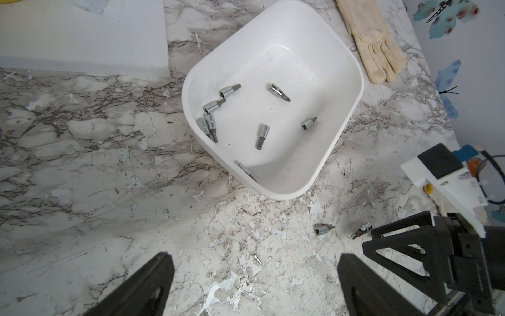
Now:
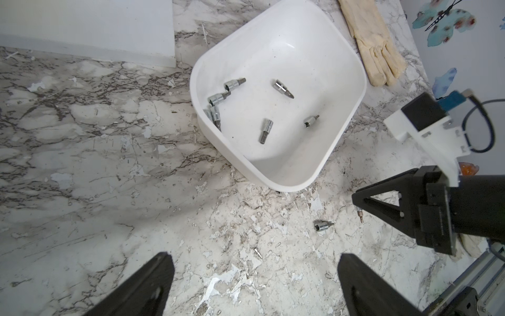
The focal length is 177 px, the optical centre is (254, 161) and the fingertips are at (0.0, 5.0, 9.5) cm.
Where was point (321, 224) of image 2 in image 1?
[321, 228]
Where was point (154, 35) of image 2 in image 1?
[147, 47]
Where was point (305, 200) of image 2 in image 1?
[305, 204]
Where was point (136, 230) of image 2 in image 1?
[135, 241]
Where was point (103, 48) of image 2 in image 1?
[97, 63]
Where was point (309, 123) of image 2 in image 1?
[307, 125]
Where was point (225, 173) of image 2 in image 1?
[222, 181]
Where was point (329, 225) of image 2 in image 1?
[330, 228]
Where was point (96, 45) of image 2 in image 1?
[91, 61]
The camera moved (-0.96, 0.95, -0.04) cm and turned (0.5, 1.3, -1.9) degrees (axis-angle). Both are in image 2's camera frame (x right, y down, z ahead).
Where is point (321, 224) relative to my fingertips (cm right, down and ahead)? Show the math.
Match in image 1: (321, 228)
Lens distortion: small
With the camera's turn undone = (321, 228) rotated by (-0.5, -1.3, 1.9) degrees = (314, 231)
Parallax in x = 314 - 321 = -7 px, too small to triangulate
Estimated depth: about 25.1 cm
Right of the camera: about 9.5 cm
Down from the camera: about 8.4 cm
Offset = (right, down, depth) - fingertips = (9.5, 8.4, 25.1) - (0.0, 5.0, 9.5) = (9.5, 3.4, 15.6) cm
Would closing now pinch that exact spot? no
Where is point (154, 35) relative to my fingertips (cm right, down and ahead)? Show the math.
Match in image 1: (147, 47)
Lens distortion: small
With the camera's turn undone = (147, 47) rotated by (-0.5, -1.3, 1.9) degrees = (146, 44)
Parallax in y = 44 - 35 = 9 px, too small to triangulate
Estimated depth: about 20.8 cm
Right of the camera: about -11.8 cm
Down from the camera: about -13.9 cm
Offset = (right, down, depth) - fingertips = (-11.8, -13.9, 20.8) - (0.0, 5.0, 9.5) = (-11.8, -18.9, 11.3) cm
Would closing now pinch that exact spot? no
